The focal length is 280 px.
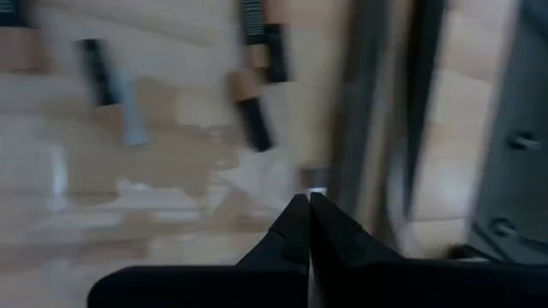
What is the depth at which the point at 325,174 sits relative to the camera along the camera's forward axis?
0.667 ft

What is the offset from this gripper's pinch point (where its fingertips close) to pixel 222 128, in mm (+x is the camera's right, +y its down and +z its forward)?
(-43, -35, 59)

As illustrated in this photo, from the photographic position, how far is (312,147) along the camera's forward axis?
0.643 ft

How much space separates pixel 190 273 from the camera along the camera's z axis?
0.036 meters

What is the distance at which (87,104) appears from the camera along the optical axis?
0.457ft

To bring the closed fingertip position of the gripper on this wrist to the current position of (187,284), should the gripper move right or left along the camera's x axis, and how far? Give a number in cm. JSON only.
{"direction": "left", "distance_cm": 2.2}

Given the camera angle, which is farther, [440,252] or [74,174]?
[440,252]

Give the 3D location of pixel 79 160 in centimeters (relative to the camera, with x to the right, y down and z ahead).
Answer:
(-10.1, 0.3, 14.2)

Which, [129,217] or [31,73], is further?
[129,217]

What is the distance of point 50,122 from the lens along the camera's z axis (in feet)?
0.441

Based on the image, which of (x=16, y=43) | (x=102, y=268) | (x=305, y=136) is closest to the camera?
(x=16, y=43)

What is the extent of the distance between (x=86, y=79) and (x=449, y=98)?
0.869 feet

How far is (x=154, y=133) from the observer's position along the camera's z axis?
15.4 centimetres

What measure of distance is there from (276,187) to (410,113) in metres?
0.112

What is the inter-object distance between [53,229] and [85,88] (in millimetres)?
74

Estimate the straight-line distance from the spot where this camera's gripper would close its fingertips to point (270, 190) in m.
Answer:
0.080

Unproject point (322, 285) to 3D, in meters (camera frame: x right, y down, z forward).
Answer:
(0.013, 0.038, 0.081)

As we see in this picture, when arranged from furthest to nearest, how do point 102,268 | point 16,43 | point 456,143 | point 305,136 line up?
point 456,143 → point 305,136 → point 102,268 → point 16,43

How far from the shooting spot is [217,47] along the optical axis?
0.160 metres

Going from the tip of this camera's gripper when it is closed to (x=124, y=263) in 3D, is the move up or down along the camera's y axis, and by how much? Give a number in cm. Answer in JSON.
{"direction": "down", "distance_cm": 4.4}

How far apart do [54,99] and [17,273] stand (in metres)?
0.089

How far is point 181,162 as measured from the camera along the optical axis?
6.39 inches

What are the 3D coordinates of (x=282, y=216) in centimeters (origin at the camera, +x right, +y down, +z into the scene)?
(0.2, 1.8, 8.3)

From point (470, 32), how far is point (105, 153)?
0.942 feet

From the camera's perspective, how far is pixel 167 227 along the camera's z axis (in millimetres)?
165

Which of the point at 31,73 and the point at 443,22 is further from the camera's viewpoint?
the point at 443,22

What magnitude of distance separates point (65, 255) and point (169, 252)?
52 millimetres
